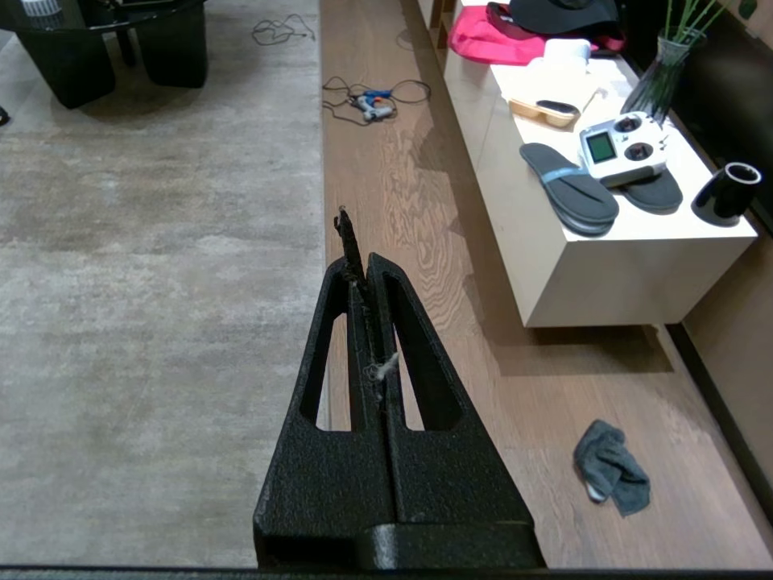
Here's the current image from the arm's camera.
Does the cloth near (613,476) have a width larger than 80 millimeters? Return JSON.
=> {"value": true}
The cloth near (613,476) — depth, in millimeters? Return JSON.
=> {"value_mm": 1090}
